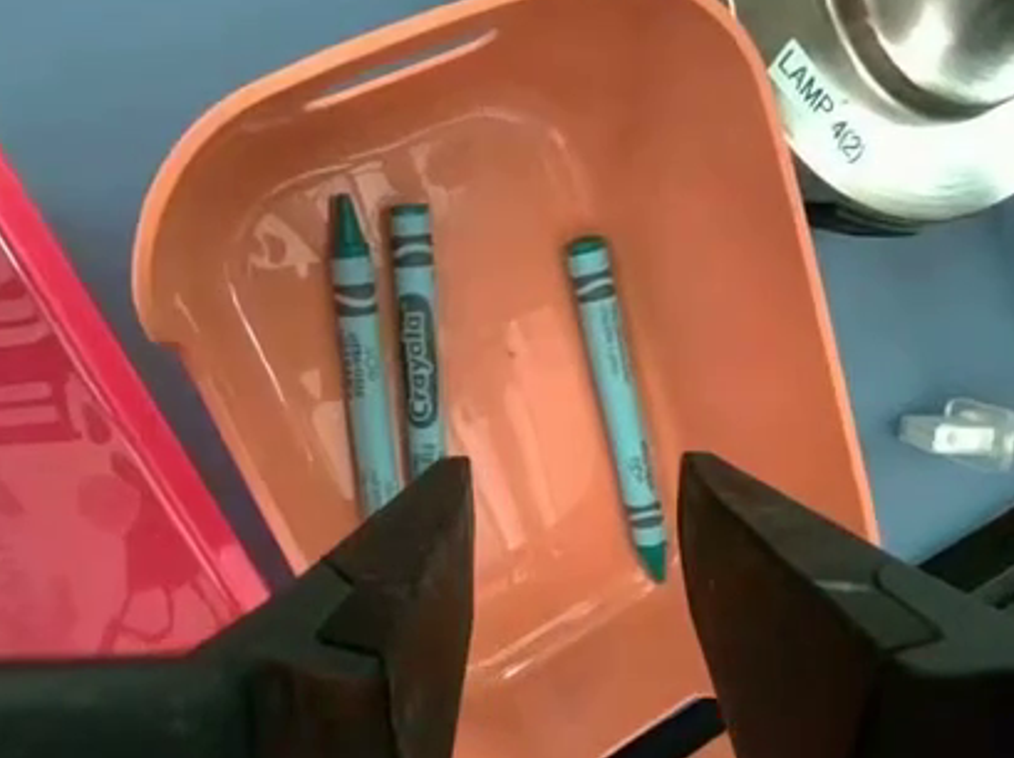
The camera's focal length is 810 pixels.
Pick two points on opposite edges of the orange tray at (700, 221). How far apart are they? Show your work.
True size ~ 10.6 cm
Edges: (255, 498), (834, 342)
Apparent size = sqrt((834 - 255)**2 + (498 - 342)**2) = 600 px
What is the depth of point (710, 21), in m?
0.126
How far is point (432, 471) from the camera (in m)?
0.098
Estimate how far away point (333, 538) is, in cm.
17.7
